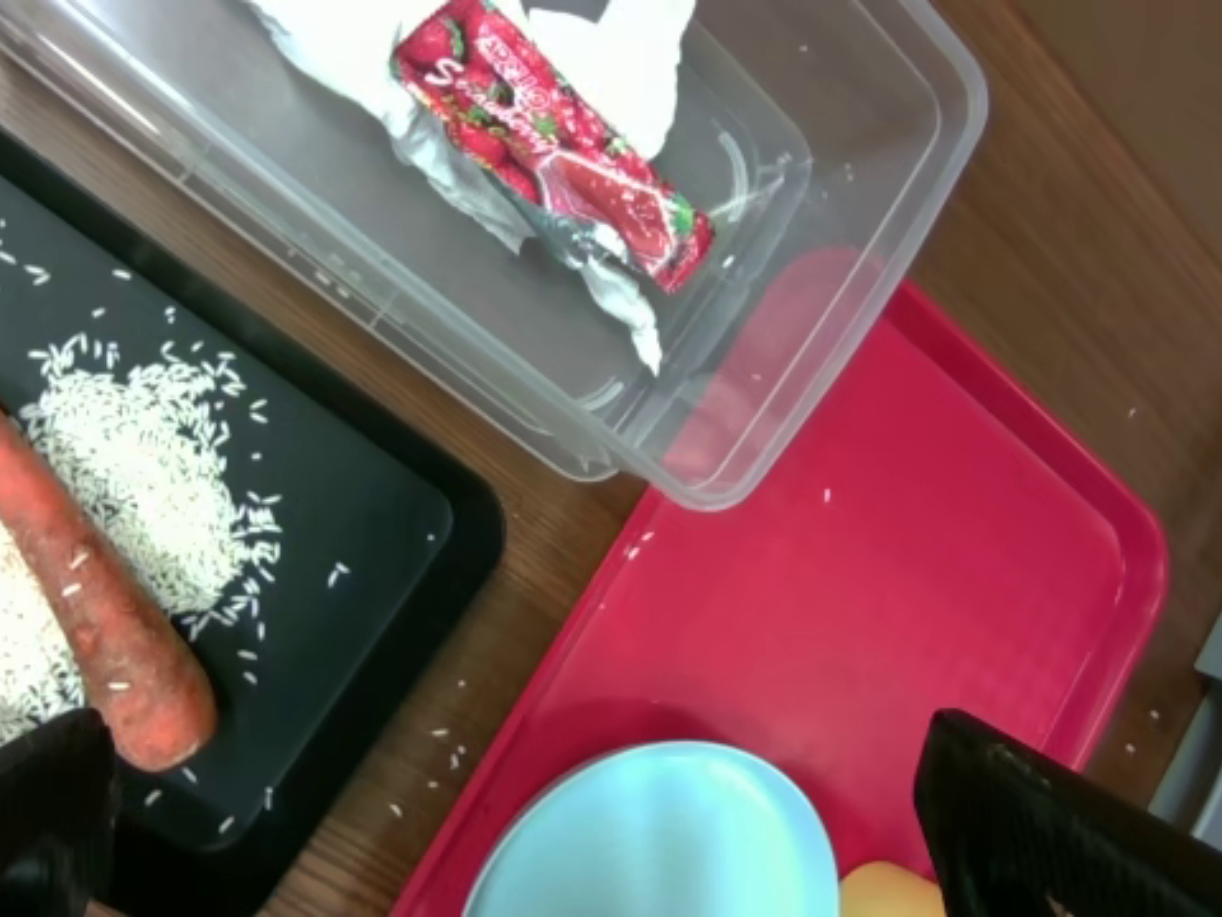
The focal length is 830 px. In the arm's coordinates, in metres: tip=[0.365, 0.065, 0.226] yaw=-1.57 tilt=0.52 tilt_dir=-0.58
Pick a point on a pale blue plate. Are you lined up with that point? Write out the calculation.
Pale blue plate: at (678, 831)
Where the gripper would land: (334, 529)
Offset right in the image ≈ 0.152 m
Offset up in the image ≈ -0.140 m
Image right, in the arm's axes = (cos(yaw), sin(yaw)) = (cos(-1.57), sin(-1.57)) = (0.001, -1.000)
Image up, in the arm's axes = (-sin(yaw), cos(yaw)) = (1.000, 0.001)
Move = offset right × image right + offset up × image up = 0.152 × (0.001, -1.000) + (-0.140) × (1.000, 0.001) = (-0.140, -0.152) m
Target = tip + move = (0.365, 0.065) + (-0.140, -0.152) = (0.225, -0.087) m
Distance to move = √((-0.140)² + (-0.152)²) = 0.207 m
Lined up (within 0.02 m)? 0.207 ≥ 0.02, so no
